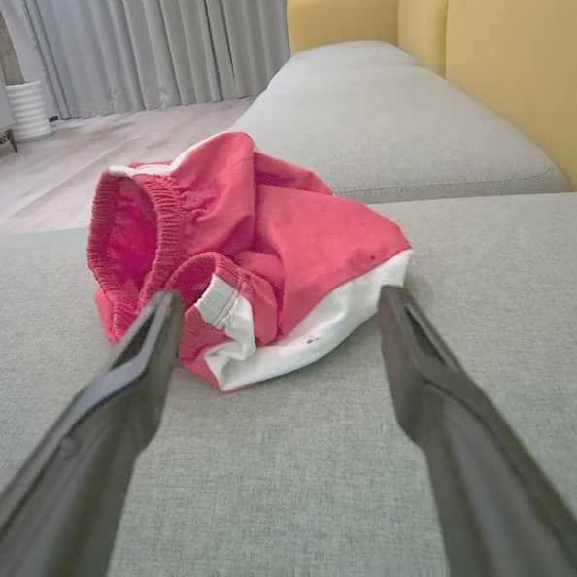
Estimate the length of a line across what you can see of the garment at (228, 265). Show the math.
Real size ≈ 16.9 cm
Opposite edges: (96, 190), (347, 334)
Size in the image = √((347 - 96)² + (334 - 190)²) = 289 px
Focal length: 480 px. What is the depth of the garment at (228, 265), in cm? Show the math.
Distance from the camera = focal length × real size / size in the image = 480 × 16.9 / 289 = 28.1 cm
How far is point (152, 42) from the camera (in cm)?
363.9
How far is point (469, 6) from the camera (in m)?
1.19
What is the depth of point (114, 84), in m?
3.80
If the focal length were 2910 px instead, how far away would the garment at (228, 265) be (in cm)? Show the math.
Distance from the camera = focal length × real size / size in the image = 2910 × 16.9 / 289 = 170.2 cm
